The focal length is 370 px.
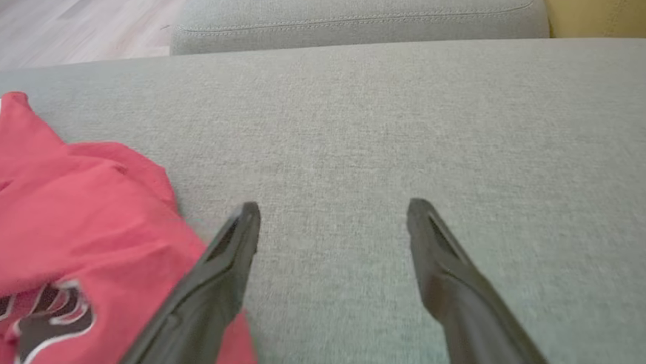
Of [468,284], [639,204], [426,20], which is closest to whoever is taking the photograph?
[468,284]

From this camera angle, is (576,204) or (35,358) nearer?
(35,358)

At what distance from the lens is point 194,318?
0.07m

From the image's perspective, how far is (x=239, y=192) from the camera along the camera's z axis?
232mm

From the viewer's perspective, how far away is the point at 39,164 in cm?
21.2

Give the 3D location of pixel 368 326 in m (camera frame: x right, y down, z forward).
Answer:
(0.021, 0.068, 0.172)

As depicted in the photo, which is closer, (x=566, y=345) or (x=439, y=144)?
(x=566, y=345)

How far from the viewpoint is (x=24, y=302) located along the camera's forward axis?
150mm

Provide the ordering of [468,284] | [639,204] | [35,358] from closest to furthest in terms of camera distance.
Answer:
[468,284], [35,358], [639,204]

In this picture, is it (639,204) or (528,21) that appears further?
(528,21)

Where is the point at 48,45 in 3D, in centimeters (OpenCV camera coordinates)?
(-104.6, -51.9, 138.1)

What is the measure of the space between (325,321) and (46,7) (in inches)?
85.19

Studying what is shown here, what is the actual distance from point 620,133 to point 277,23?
1.384 feet

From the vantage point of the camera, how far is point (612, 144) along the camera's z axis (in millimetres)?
229

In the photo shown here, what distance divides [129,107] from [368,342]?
0.918ft

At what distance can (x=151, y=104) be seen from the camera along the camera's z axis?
319 mm

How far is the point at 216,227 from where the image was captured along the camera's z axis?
216mm

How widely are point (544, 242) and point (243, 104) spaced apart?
23.2 centimetres

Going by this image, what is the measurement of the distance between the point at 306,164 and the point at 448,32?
0.35 m

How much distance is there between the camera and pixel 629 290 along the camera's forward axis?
168 mm

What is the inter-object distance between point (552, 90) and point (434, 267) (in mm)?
255

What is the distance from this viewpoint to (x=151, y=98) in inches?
12.89

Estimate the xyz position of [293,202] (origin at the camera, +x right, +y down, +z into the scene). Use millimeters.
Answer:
(-18, 13, 222)
